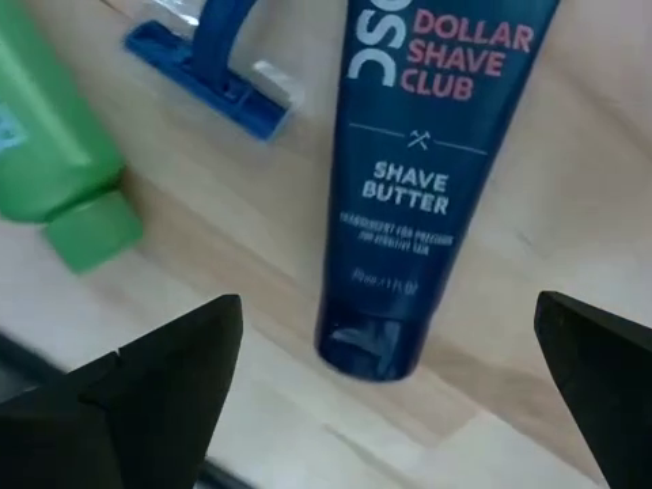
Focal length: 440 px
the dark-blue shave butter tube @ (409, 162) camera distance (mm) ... 92
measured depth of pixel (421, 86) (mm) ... 89
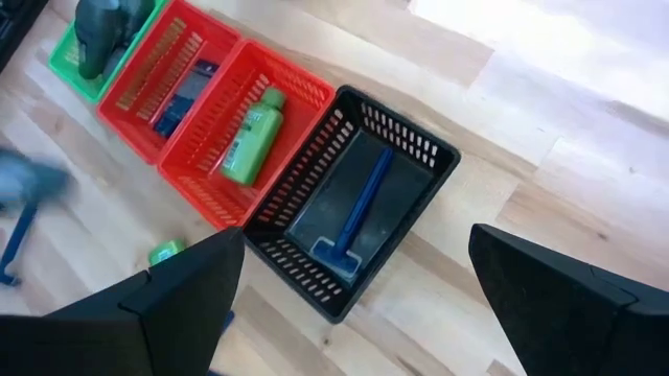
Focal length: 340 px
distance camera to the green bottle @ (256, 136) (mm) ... 327
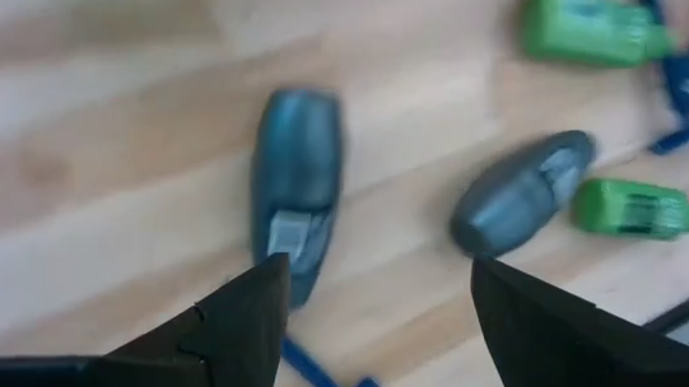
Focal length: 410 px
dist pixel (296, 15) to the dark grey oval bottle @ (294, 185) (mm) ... 91
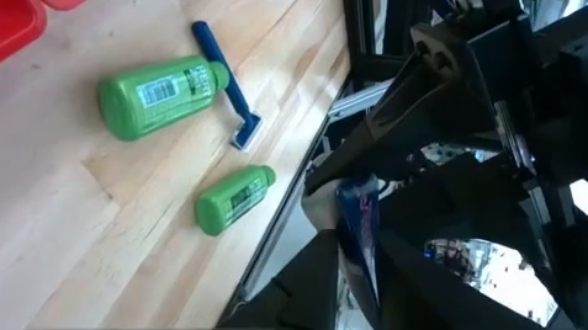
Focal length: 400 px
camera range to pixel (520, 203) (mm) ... 144
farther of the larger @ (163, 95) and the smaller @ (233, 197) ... smaller
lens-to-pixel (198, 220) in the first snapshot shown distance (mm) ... 135
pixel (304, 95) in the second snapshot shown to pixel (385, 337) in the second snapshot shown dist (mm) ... 232
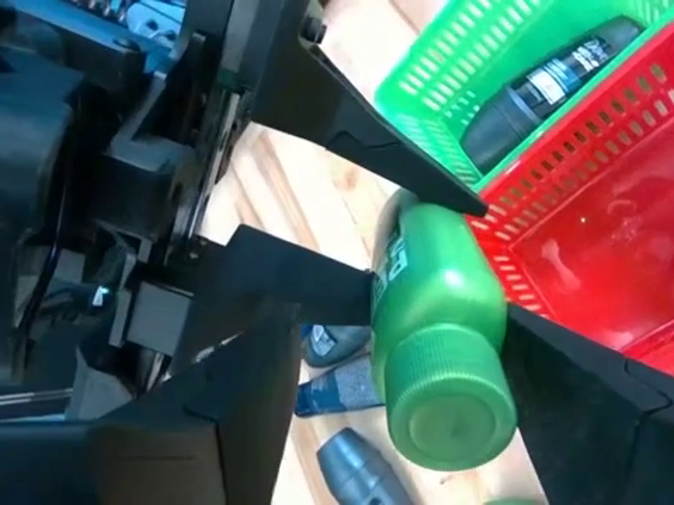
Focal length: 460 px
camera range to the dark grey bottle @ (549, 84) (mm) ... 241
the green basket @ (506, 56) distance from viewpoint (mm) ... 301
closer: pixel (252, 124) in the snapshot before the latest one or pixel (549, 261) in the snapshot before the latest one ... pixel (549, 261) in the snapshot before the latest one
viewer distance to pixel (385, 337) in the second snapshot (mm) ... 284
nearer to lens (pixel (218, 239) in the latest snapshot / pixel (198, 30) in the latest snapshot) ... pixel (198, 30) in the latest snapshot
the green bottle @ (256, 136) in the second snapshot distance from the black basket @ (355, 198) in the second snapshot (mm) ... 112
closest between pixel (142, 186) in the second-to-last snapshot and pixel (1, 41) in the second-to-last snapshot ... pixel (1, 41) in the second-to-last snapshot
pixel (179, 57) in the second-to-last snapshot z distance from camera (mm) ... 290
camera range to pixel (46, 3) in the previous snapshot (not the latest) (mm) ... 142
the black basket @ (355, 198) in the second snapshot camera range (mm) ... 310
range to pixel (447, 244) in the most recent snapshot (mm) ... 103
